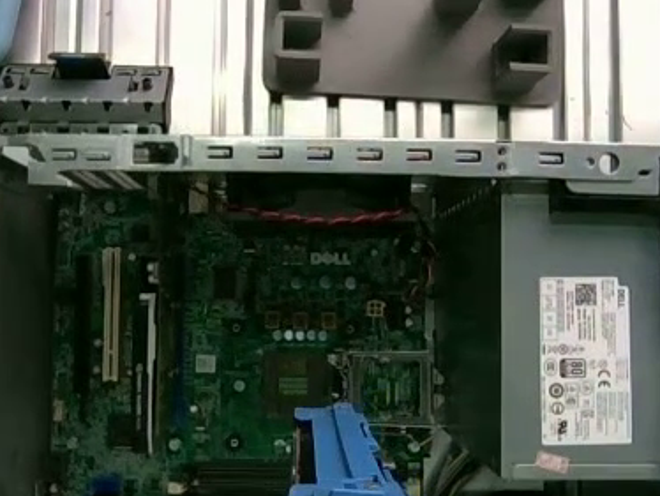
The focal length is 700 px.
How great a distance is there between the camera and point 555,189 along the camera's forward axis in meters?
0.326

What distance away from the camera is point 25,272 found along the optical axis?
0.380 meters

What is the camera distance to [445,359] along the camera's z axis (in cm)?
43.6

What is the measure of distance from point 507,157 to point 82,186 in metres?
0.259

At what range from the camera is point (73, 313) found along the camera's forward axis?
0.449 metres

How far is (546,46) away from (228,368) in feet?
0.959

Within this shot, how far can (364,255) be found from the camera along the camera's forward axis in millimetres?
464

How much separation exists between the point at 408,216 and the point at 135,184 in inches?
6.96

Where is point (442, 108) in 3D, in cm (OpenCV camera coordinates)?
(7.8, -9.7, 49.3)

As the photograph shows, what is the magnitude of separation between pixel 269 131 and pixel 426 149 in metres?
0.192

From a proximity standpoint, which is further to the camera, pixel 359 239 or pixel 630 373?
pixel 359 239

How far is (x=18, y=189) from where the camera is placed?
0.359m

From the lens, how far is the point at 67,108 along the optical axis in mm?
346

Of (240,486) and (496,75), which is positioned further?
(496,75)

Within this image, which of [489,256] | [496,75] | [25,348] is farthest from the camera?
[496,75]

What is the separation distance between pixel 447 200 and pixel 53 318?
0.263 metres

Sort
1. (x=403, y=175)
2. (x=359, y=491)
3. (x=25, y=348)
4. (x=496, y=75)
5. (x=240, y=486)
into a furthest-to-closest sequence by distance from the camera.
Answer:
1. (x=496, y=75)
2. (x=240, y=486)
3. (x=25, y=348)
4. (x=403, y=175)
5. (x=359, y=491)

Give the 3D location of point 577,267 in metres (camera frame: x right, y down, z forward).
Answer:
(0.115, 0.009, 0.329)

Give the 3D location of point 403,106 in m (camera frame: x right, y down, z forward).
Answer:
(0.050, -0.097, 0.488)

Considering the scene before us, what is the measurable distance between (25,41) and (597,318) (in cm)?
40.3

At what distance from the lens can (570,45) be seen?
50.1cm

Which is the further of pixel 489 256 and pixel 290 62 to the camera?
pixel 290 62

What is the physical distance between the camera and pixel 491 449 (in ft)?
1.098
